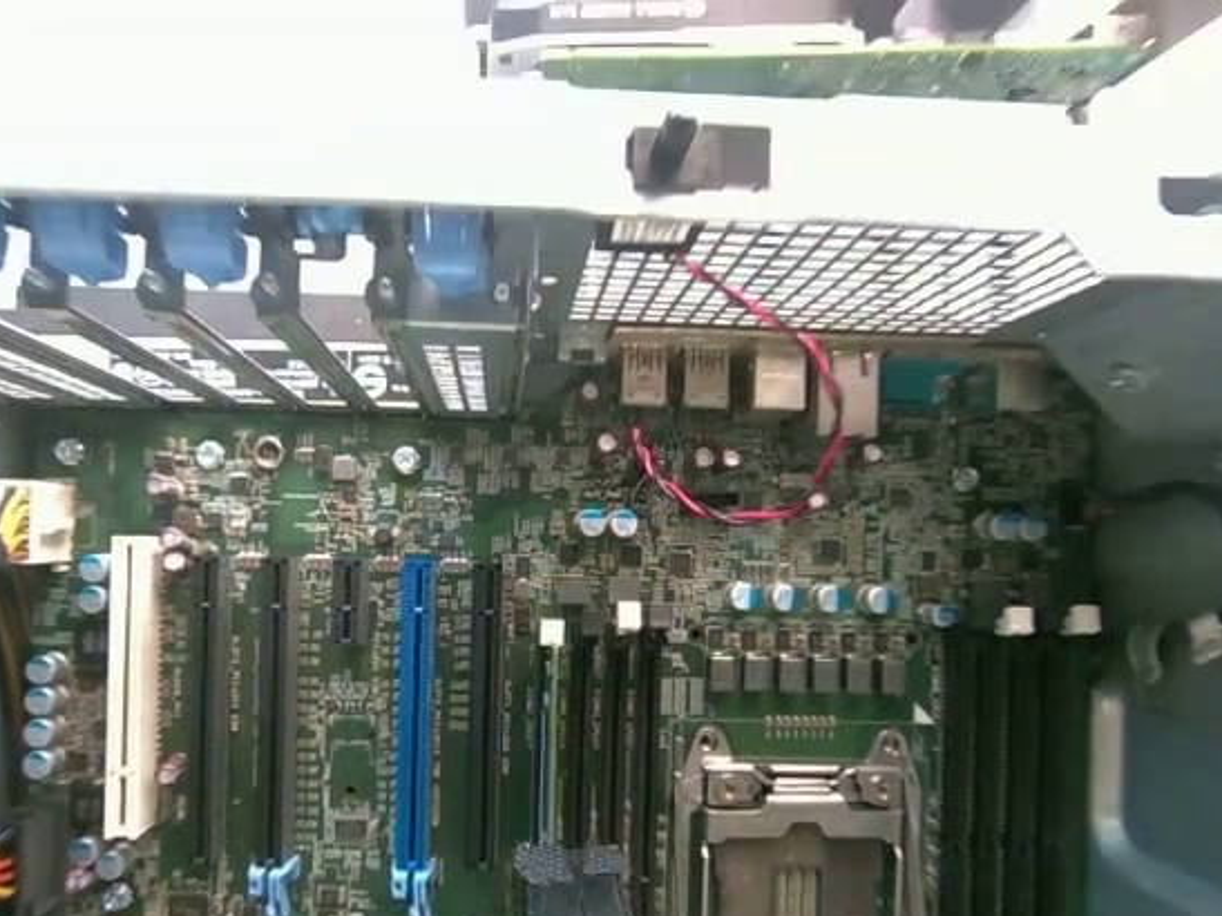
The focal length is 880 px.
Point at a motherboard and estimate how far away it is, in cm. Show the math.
Position in the image: (363, 669)
Edges: (25, 733), (949, 661)
Span in the image = √((949 − 25)² + (733 − 661)²) = 927 px
Physical span ≈ 27.9 cm
Distance = focal length × physical span ÷ span in the image = 880 × 27.9 ÷ 927 = 26.5 cm
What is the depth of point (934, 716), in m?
0.272
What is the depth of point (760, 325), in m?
0.233
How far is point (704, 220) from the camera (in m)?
0.120
